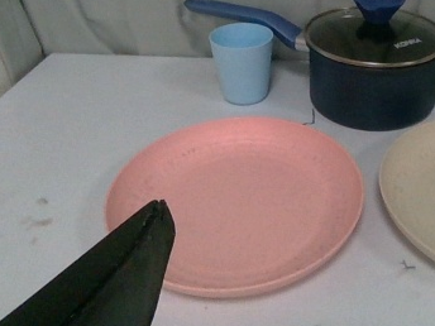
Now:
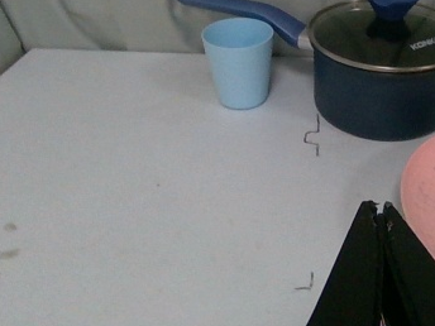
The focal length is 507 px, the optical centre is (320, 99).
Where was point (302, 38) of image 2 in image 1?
[299, 41]
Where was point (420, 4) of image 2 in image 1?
[404, 10]
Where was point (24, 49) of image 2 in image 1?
[45, 54]
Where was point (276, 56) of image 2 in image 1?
[275, 58]
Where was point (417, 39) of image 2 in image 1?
[401, 40]
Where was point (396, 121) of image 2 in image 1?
[382, 113]
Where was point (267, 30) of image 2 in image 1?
[267, 33]
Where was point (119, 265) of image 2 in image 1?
hidden
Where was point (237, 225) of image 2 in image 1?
[242, 199]
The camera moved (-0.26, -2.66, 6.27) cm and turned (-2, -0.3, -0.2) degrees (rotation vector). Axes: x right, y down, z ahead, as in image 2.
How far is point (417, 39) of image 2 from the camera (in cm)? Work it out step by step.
In image 1: (401, 40)
Lens distortion: small
With the camera's turn undone = (401, 40) rotated by (2, 0.3, 0.2) degrees = (404, 22)
Parallax in y = 22 - 39 = -17 px
Pixels from centre = 22 - 99 = -77 px
Depth = (focal length × move down - pixels from centre × move ahead) / parallax = (507 × (-2.66) - (-77) × 6.27) / (-17) = (-1348.62 - (-482.79)) / (-17) = -865.83 / (-17) = 50.9 cm
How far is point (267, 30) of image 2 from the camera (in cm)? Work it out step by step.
In image 1: (267, 33)
Lens distortion: small
With the camera's turn undone = (267, 33) rotated by (2, 0.3, 0.2) degrees = (270, 15)
Parallax in y = 15 - 30 = -15 px
Pixels from centre = 15 - 99 = -84 px
Depth = (focal length × move down - pixels from centre × move ahead) / parallax = (507 × (-2.66) - (-84) × 6.27) / (-15) = (-1348.62 - (-526.68)) / (-15) = -821.94 / (-15) = 54.8 cm
